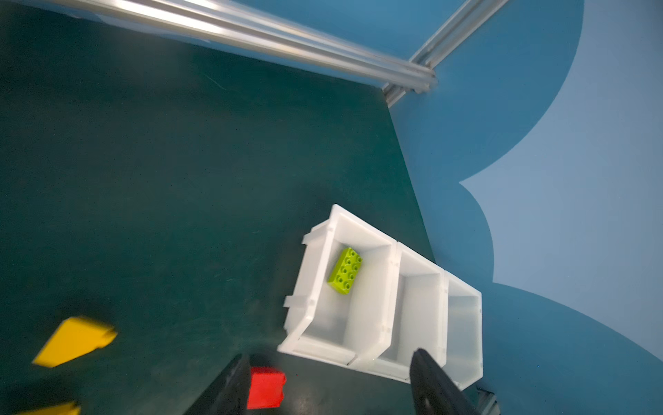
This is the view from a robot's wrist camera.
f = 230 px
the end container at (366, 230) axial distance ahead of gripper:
0.224 m
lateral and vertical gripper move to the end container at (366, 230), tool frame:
right by 0.059 m, down by 0.064 m
